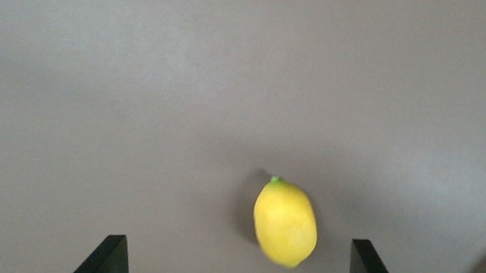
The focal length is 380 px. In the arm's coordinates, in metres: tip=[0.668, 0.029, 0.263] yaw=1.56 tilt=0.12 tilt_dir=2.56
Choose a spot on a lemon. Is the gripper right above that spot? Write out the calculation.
Lemon: at (285, 224)
Spot straight below the gripper: (240, 171)
Error right in the picture ~ 0.042 m
Error up in the picture ~ -0.045 m
Picture right, in the arm's axes = (cos(yaw), sin(yaw)) = (cos(1.56), sin(1.56)) = (0.011, 1.000)
Picture up, in the arm's axes = (-sin(yaw), cos(yaw)) = (-1.000, 0.011)
Move = error right * picture right + error up * picture up = 0.042 * (0.011, 1.000) + (-0.045) * (-1.000, 0.011) = (0.045, 0.042) m
New position = tip + move = (0.668, 0.029) + (0.045, 0.042) = (0.713, 0.071) m
Length of the move = sqrt(0.045**2 + 0.042**2) = 0.062 m
Lined up (within 0.02 m)? 0.062 >= 0.02, so no
